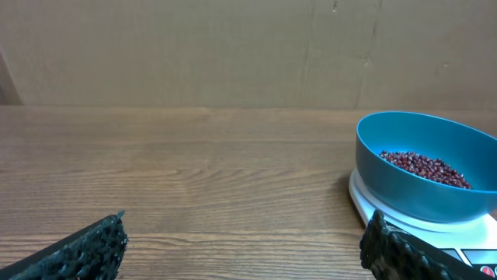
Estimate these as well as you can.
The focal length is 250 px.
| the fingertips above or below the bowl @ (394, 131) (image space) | below |
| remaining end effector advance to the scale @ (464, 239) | 0.12 m |
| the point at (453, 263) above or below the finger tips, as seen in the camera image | below |
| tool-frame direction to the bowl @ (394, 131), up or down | down |
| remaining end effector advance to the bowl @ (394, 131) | 0.26 m |
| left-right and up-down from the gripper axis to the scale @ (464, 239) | 0.23 m right; 0.14 m down |
